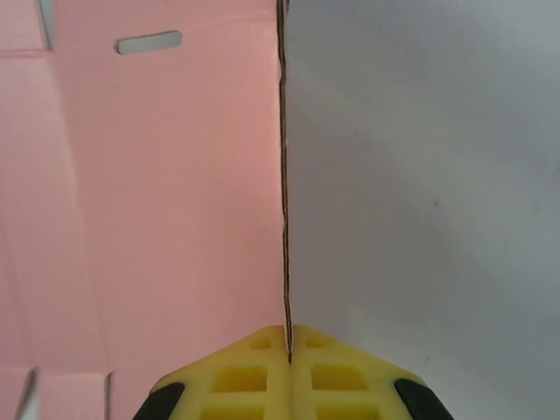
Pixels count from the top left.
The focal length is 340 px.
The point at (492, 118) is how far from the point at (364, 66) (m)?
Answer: 0.077
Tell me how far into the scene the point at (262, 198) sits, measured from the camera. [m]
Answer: 0.181
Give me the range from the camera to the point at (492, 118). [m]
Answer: 0.189
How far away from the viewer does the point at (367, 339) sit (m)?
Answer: 0.173
